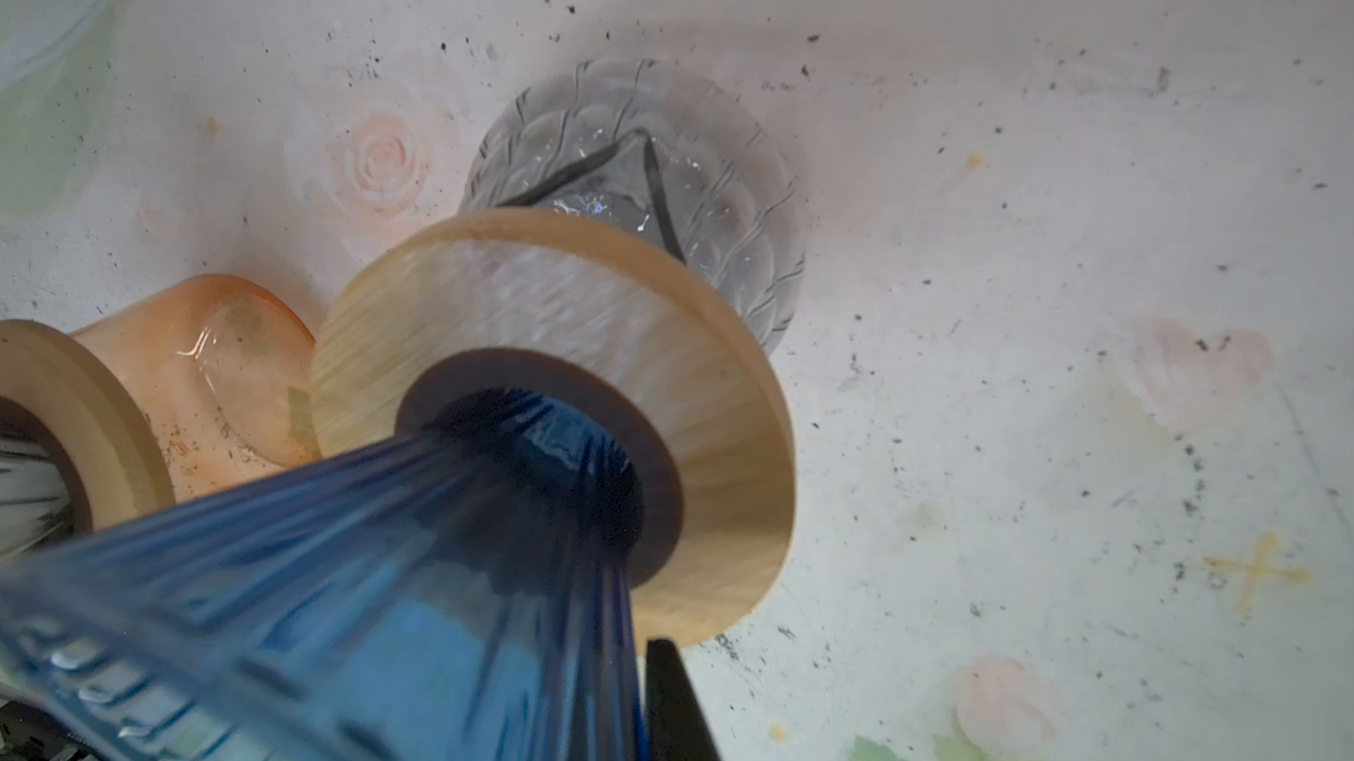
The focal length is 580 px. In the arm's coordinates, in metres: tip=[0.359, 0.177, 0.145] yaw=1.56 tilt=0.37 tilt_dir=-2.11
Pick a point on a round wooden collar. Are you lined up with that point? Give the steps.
Round wooden collar: at (530, 299)
Going straight down, the gripper lands at: (648, 597)
Gap right in the image ≈ -0.019 m
Gap up in the image ≈ 0.055 m
Image right, in the arm's axes = (cos(yaw), sin(yaw)) = (cos(1.56), sin(1.56)) = (0.011, 1.000)
Image up, in the arm's axes = (-sin(yaw), cos(yaw)) = (-1.000, 0.011)
Move = gap right × image right + gap up × image up = -0.019 × (0.011, 1.000) + 0.055 × (-1.000, 0.011) = (-0.055, -0.018) m
Goal = tip + move = (0.359, 0.177) + (-0.055, -0.018) = (0.304, 0.159) m
Length of the move = √((-0.055)² + (-0.018)²) = 0.058 m
Lined up (within 0.02 m)? 0.058 ≥ 0.02, so no
